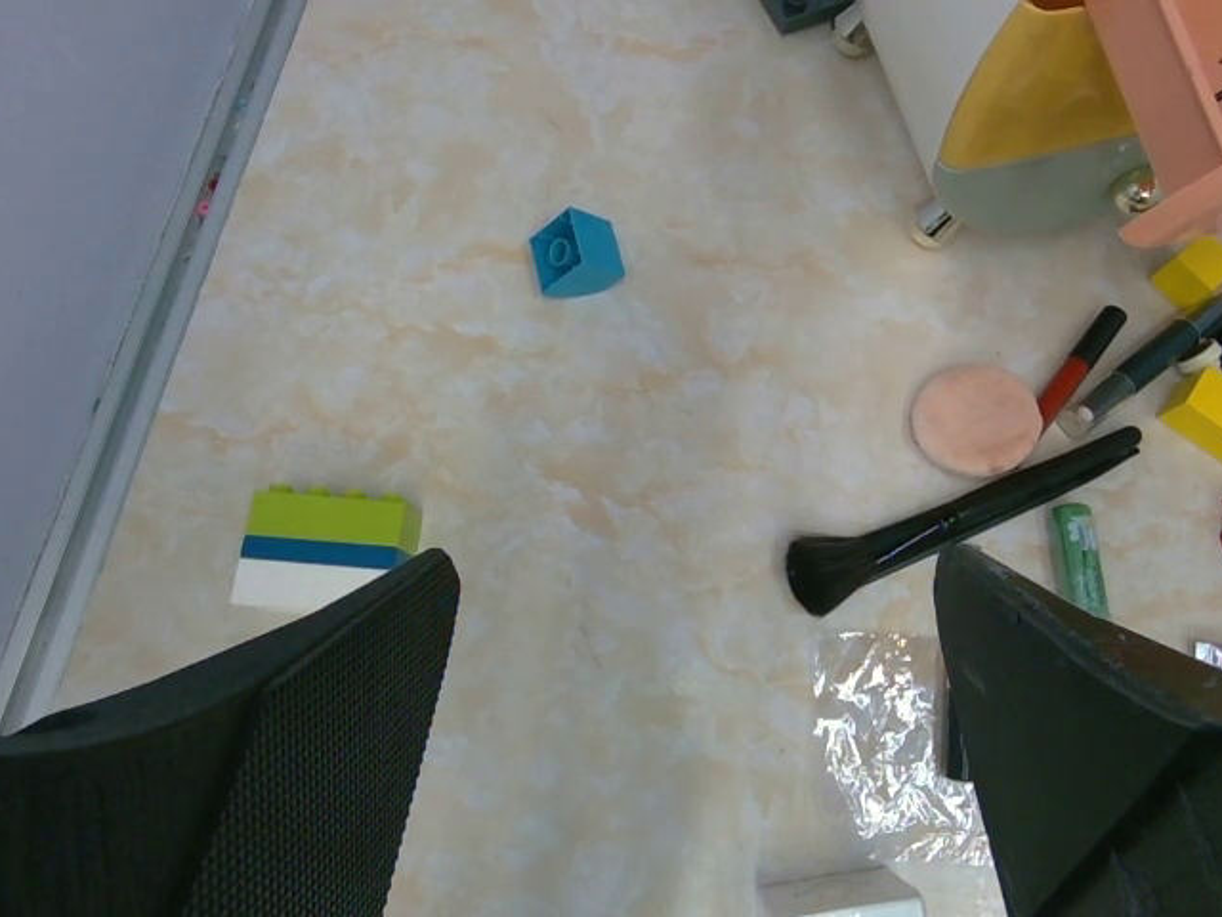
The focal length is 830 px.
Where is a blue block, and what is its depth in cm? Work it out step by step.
Location: (577, 262)
Edges: (564, 212), (587, 295)
Size in the image = √((587 − 564)² + (295 − 212)²) = 86 px
True size ≈ 4.0 cm
Depth = focal length × true size / size in the image = 830 × 4.0 / 86 = 38.6 cm
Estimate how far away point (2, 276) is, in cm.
35.9
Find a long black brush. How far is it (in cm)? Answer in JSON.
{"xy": [831, 564], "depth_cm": 36.8}
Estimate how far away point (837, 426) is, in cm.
40.2
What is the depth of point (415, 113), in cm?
43.6
